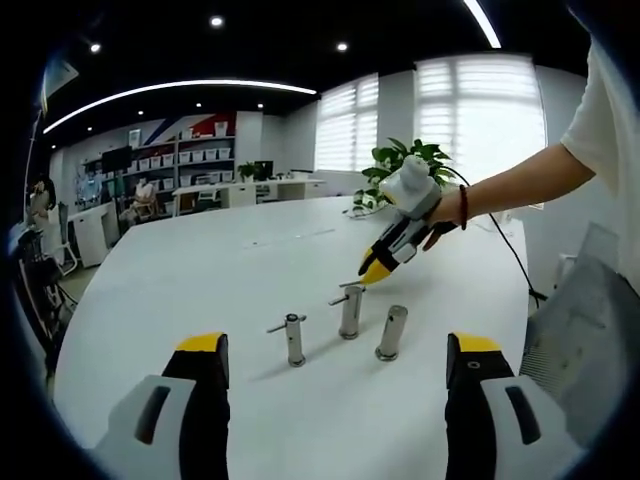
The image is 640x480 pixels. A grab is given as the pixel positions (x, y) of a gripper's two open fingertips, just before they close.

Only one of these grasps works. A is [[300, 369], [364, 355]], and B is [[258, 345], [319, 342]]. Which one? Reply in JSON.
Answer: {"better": "B", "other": "misses"}

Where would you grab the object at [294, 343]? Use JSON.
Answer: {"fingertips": [[258, 345], [318, 339]]}

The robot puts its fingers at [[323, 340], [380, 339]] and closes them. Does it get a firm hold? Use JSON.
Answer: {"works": false, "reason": "finger_hits_object"}

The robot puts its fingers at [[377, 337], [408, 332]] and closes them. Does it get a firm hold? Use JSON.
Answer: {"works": true}

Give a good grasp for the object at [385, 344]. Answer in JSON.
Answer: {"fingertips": [[368, 332], [415, 333]]}

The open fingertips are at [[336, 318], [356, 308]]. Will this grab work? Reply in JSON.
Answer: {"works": false, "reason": "too_narrow"}

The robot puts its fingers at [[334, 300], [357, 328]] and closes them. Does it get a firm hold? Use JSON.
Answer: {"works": true}

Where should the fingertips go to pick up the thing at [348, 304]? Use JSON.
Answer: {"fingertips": [[318, 325], [370, 302]]}

